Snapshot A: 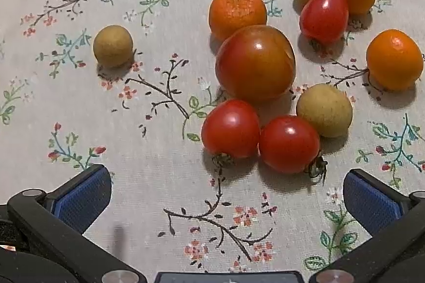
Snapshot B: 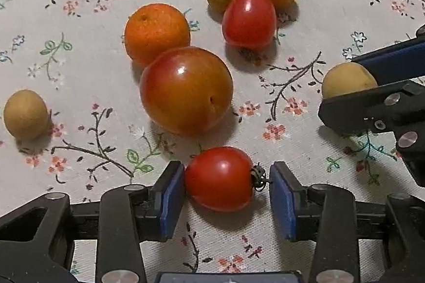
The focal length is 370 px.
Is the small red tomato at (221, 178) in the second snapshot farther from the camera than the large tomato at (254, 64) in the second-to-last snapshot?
Nope.
